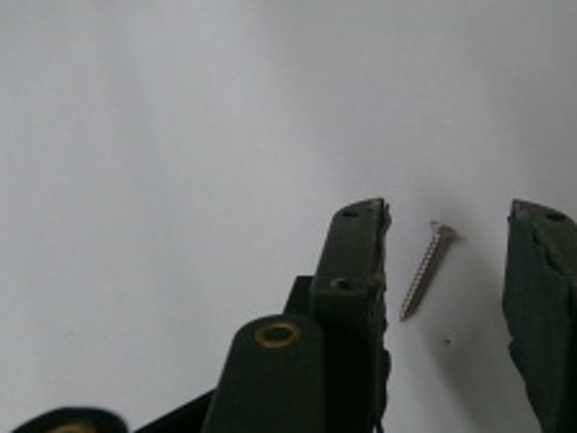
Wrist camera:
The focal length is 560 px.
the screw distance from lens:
13.2 cm
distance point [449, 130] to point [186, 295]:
8.1 cm
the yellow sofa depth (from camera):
Yellow sofa not found
